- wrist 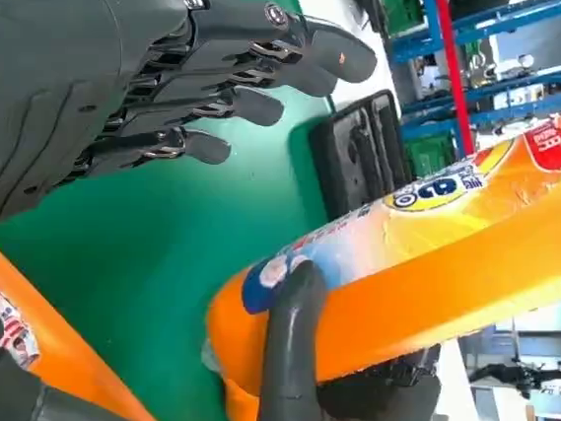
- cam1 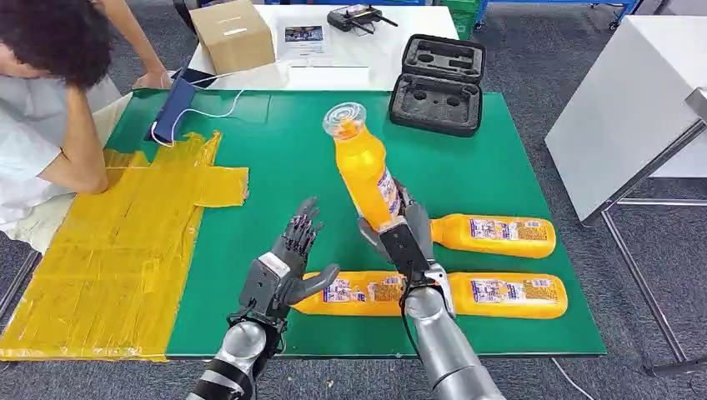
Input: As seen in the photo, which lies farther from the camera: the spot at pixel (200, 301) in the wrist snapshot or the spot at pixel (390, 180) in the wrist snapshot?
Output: the spot at pixel (390, 180) in the wrist snapshot
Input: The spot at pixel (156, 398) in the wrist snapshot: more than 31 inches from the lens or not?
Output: no
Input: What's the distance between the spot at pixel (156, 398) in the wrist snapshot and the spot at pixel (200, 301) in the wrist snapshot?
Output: about 4.0 inches
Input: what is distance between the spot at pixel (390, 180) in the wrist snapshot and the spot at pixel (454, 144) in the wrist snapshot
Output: about 76.1 inches
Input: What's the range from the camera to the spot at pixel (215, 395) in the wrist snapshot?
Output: about 17.2 inches
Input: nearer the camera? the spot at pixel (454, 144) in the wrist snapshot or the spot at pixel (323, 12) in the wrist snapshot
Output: the spot at pixel (323, 12) in the wrist snapshot
